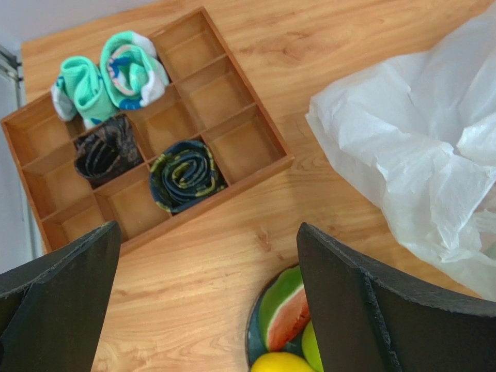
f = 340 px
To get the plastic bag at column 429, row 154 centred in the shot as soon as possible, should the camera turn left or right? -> Right
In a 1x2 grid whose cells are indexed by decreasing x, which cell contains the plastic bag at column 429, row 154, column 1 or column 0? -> Column 0
